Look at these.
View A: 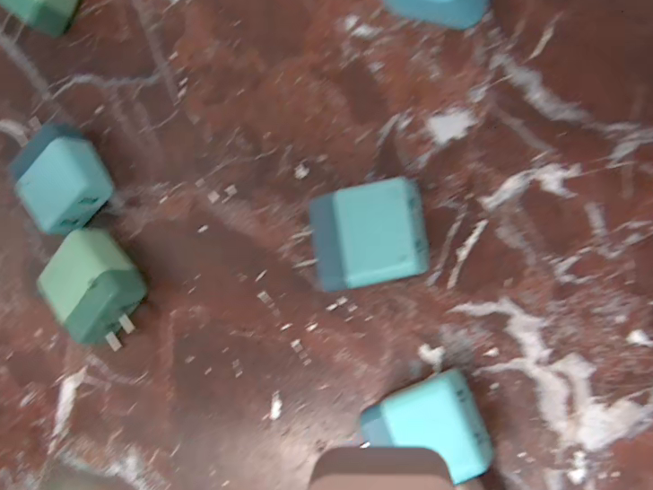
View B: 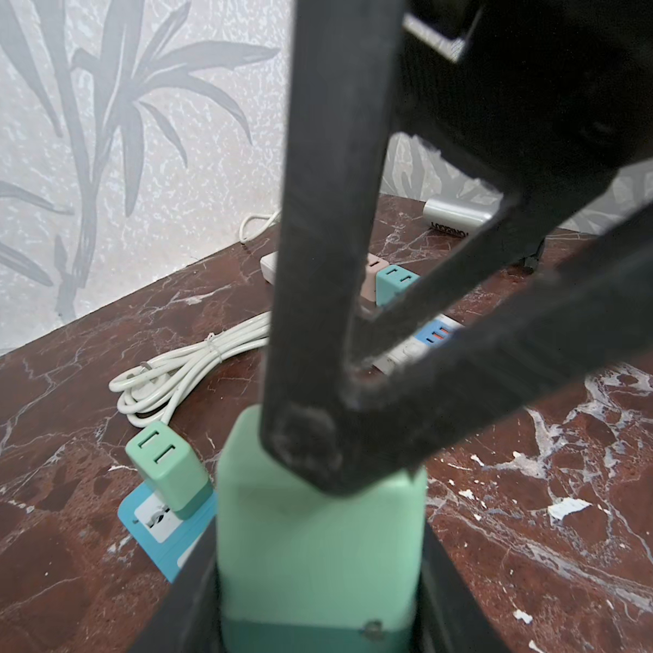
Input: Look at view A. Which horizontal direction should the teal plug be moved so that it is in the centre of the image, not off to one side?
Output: right
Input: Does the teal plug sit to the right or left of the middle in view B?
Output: left
